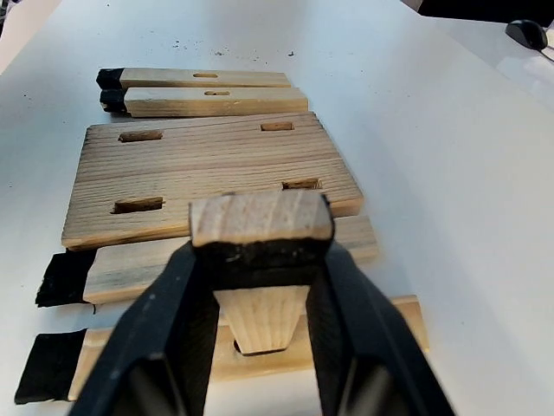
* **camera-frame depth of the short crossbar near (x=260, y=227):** 2.6 inches
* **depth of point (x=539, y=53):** 22.3 inches
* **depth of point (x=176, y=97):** 11.2 inches
